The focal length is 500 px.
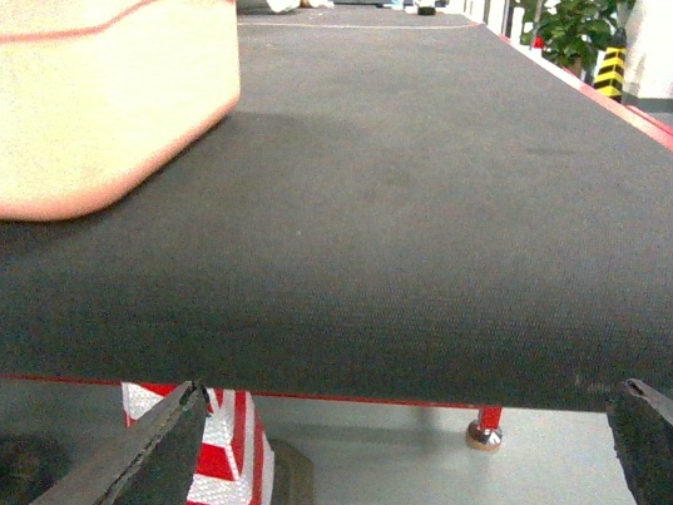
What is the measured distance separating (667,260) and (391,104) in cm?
36.3

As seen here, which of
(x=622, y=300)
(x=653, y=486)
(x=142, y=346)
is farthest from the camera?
(x=142, y=346)

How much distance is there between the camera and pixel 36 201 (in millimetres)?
273

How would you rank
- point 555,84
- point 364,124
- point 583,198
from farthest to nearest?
1. point 555,84
2. point 364,124
3. point 583,198

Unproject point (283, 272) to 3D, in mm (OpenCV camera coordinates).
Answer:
(-26, 10, 251)

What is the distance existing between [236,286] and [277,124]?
25.9 cm

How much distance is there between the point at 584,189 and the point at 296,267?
0.201 metres

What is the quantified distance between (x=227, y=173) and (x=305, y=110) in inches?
7.81

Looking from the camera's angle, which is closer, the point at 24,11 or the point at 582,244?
the point at 24,11

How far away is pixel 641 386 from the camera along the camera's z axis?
0.292 ft

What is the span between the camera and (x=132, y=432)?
84 mm

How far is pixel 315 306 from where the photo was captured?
0.236m

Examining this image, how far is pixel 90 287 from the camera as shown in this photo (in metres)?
0.253

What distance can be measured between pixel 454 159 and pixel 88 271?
258 millimetres

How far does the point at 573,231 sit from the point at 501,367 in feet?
0.312

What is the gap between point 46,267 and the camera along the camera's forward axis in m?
0.261

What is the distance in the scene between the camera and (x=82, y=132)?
0.878 feet

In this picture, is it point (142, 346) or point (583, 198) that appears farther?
point (583, 198)

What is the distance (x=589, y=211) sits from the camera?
0.291 meters

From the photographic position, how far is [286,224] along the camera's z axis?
0.281 meters

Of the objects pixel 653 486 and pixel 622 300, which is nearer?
pixel 653 486

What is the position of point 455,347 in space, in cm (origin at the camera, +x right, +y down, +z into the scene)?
(5.5, 4.4, 22.7)

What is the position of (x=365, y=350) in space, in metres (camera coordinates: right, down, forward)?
(0.013, 0.046, 0.232)
